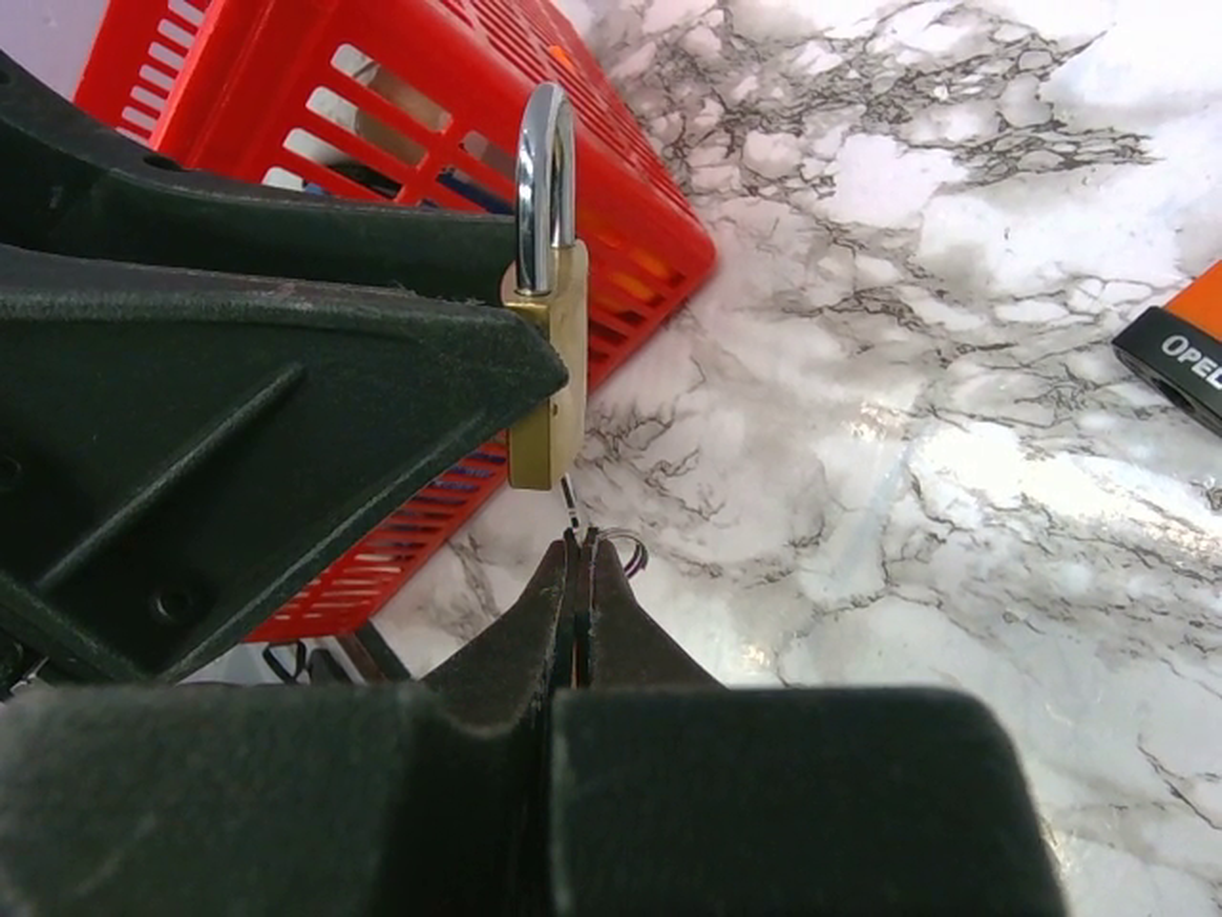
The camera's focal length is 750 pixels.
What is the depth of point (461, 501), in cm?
45.2
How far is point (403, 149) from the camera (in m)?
0.256
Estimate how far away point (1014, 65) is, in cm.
29.3
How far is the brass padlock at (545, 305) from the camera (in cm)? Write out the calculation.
True span ≈ 6.0 cm
Opposite edges: (545, 85), (545, 488)
Apparent span = 488 - 85 = 403 px
Distance = focal length · true span / apparent span = 750 · 6.0 / 403 = 11.2 cm
